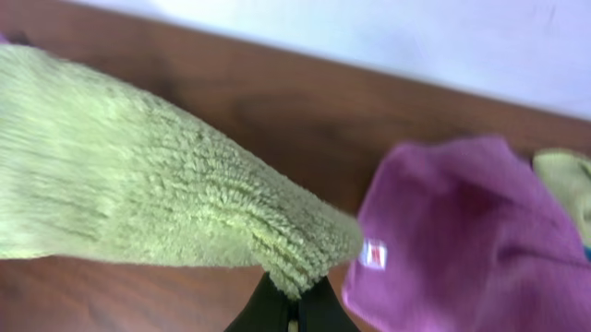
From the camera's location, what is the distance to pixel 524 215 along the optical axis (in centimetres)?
26.9

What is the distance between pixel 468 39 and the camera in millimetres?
338

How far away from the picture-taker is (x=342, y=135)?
339 millimetres

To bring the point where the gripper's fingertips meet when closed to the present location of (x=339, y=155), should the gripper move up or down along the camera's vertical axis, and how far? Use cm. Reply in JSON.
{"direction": "up", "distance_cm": 4.5}

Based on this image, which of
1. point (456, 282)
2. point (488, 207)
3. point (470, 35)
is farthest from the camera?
point (470, 35)

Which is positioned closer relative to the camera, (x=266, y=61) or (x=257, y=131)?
(x=257, y=131)

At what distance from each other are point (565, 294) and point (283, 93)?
0.324m

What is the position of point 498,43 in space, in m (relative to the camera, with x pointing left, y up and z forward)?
(-0.231, 0.136, 0.333)

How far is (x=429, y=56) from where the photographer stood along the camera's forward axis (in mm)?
367

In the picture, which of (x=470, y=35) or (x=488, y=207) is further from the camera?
(x=470, y=35)

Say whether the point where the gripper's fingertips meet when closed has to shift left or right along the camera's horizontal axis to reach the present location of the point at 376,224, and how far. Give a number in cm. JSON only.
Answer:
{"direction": "right", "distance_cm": 7.9}

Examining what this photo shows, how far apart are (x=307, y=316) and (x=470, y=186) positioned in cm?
29.1

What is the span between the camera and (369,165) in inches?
12.83

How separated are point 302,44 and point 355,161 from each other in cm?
17.7

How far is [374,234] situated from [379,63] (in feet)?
0.748

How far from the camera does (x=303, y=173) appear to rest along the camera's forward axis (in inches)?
12.52

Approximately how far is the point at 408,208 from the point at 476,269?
7.4 centimetres

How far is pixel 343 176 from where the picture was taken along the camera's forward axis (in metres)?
0.319

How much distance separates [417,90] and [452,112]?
4.8 centimetres

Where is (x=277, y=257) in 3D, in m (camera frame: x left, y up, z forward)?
(0.004, -0.024, 0.076)

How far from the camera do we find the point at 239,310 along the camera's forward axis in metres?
0.264

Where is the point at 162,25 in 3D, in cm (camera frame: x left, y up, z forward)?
(17.3, 18.5, 39.4)

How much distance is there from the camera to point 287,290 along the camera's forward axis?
7.1 cm

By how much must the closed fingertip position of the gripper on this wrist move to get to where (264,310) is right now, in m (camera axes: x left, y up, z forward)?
(0.006, 0.003, -0.031)

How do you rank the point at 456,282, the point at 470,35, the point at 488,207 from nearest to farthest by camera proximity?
the point at 456,282
the point at 488,207
the point at 470,35

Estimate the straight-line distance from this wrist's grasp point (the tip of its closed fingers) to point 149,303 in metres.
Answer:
0.227

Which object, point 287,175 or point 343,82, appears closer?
point 287,175
